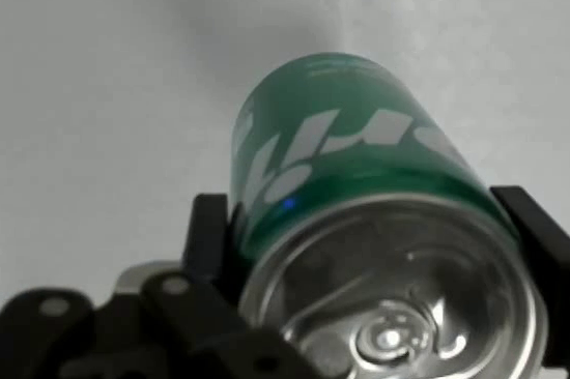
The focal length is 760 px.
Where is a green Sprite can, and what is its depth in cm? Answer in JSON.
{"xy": [390, 285], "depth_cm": 13.9}
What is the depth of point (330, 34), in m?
0.279
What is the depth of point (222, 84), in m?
0.284
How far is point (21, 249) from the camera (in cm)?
30.3
